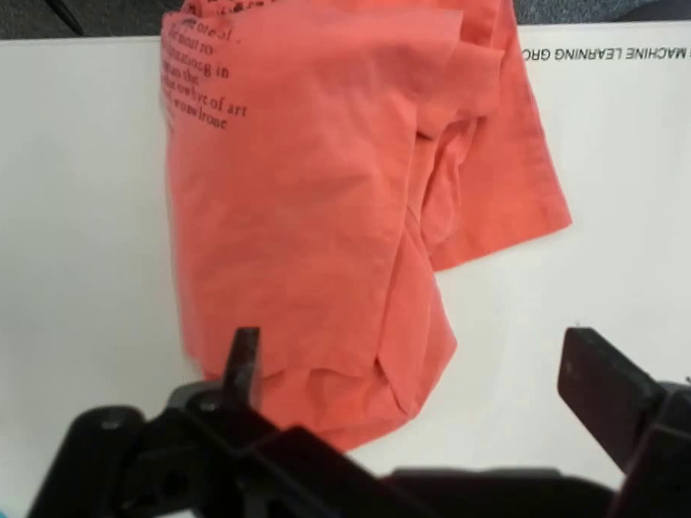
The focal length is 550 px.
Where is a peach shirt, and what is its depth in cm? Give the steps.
Pixel: (299, 198)
Edges: (171, 232), (567, 206)
Apparent size = sqrt((567 - 171)^2 + (232 - 206)^2) = 397 px
Physical size: about 26.0 cm
Depth = focal length * physical size / apparent size = 550 * 26.0 / 397 = 36.0 cm
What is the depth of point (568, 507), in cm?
8.8
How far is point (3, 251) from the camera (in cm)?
38.0
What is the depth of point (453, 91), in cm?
33.1
